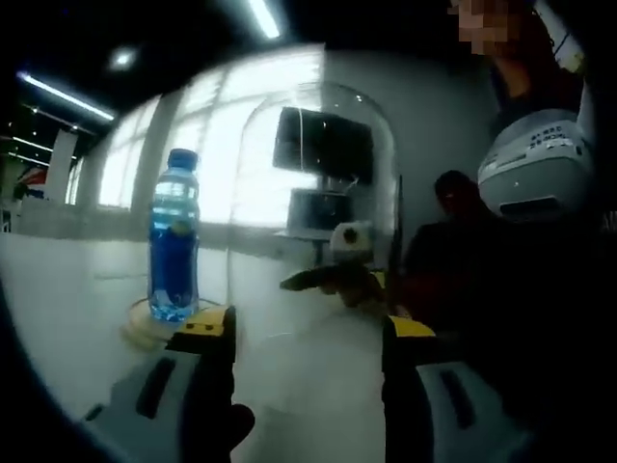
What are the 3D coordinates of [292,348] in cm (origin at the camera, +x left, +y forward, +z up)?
(2.5, 20.8, -14.4)

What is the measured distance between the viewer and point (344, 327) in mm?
278

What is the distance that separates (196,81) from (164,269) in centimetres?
255.9

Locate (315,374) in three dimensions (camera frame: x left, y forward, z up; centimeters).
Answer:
(-0.2, 15.9, -14.4)

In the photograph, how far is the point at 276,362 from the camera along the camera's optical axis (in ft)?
0.57

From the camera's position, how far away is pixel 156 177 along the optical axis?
1.61m

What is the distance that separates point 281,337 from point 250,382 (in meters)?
0.10

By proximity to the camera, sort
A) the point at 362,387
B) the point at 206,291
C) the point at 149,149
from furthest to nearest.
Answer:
the point at 149,149 > the point at 206,291 > the point at 362,387

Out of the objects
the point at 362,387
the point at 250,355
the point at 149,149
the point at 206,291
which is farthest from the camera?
the point at 149,149

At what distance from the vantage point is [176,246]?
0.602ft

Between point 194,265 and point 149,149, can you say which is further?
point 149,149

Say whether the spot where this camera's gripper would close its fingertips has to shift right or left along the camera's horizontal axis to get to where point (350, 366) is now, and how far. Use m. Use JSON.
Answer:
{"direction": "right", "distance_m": 0.041}

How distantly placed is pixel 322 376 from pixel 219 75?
2.48 meters

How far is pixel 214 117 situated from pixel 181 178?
71.25 inches

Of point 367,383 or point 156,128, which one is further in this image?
point 156,128

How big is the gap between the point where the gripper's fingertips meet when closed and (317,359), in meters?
0.12

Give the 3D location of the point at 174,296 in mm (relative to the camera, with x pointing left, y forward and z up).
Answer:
(156, 180, -79)

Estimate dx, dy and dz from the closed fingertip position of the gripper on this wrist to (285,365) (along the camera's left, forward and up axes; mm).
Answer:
(26, 48, -92)

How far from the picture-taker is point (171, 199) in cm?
17.9

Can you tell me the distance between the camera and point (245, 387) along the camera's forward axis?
0.13m

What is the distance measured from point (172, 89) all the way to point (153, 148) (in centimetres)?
88.6

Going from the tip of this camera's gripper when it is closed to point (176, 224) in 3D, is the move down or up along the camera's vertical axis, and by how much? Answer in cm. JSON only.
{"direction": "up", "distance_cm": 5.3}

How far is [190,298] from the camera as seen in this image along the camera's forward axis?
19.7cm

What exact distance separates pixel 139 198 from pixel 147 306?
90.24 inches

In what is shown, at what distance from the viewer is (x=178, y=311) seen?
18.2 cm

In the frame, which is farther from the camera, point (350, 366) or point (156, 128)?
point (156, 128)

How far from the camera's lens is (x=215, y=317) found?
8.5 centimetres
